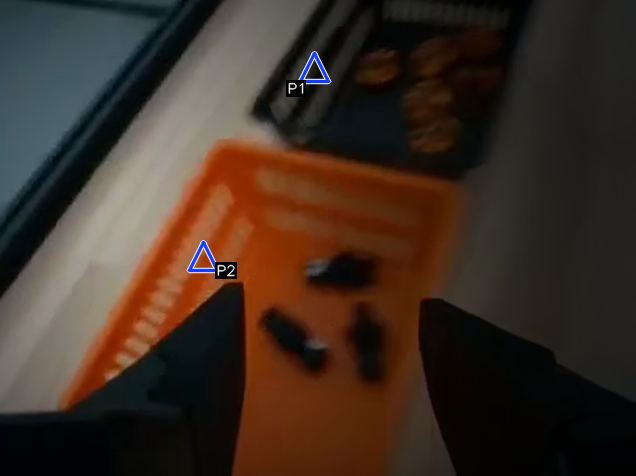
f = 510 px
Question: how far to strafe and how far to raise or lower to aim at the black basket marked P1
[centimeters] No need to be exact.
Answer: Left 1 centimeter, up 5 centimeters.

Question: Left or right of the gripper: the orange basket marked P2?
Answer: Left.

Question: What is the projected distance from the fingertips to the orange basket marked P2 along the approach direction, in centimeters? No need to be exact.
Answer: About 12 centimeters.

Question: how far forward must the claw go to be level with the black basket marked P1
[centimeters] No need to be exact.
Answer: About 20 centimeters.

